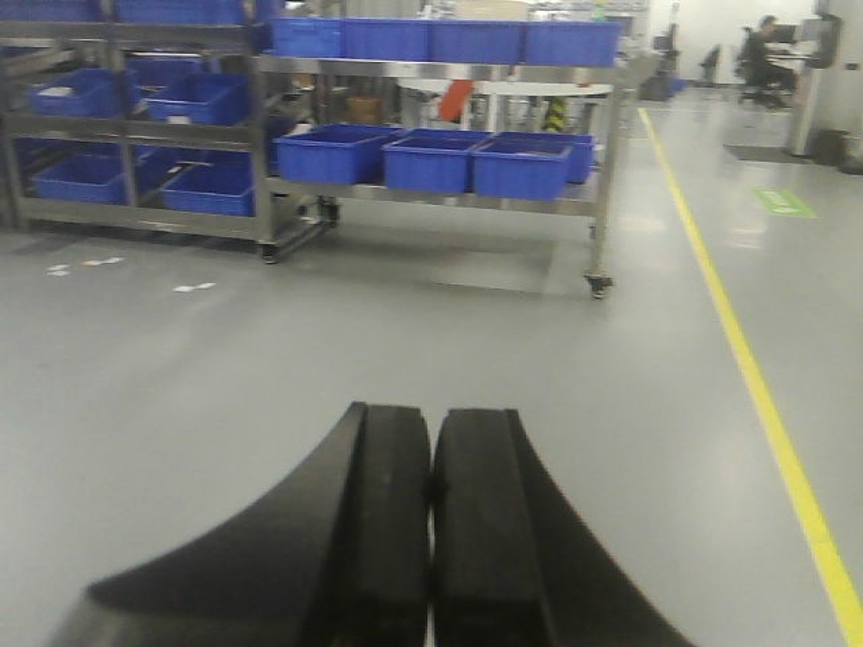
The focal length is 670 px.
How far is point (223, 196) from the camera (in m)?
2.998
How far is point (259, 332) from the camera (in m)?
2.365
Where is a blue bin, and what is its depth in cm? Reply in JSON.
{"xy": [556, 43], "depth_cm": 242.4}
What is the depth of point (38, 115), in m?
3.077
